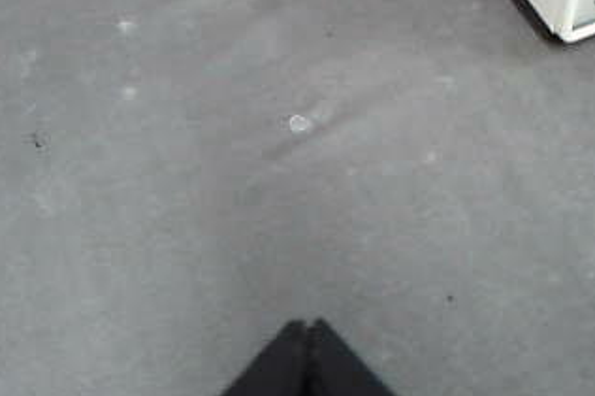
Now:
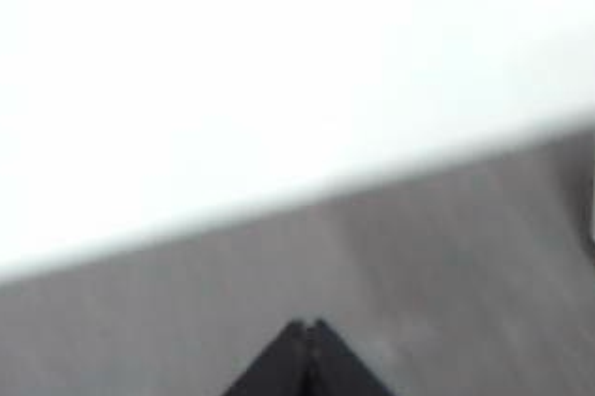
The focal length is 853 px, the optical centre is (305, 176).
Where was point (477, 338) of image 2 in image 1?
out of view
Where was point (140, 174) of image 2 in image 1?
out of view
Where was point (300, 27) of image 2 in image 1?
out of view
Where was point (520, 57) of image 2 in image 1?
out of view
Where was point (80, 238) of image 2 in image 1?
out of view
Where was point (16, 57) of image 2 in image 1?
out of view
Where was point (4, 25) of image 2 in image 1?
out of view
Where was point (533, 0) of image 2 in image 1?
out of view
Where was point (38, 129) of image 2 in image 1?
out of view
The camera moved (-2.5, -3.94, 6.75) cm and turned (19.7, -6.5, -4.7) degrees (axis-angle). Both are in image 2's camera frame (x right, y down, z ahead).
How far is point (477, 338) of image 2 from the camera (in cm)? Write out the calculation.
In image 1: out of view, so can't triangulate
Estimated depth ≈ 63.6 cm
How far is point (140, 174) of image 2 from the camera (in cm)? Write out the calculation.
In image 1: out of view, so can't triangulate
Estimated depth ≈ 74.7 cm
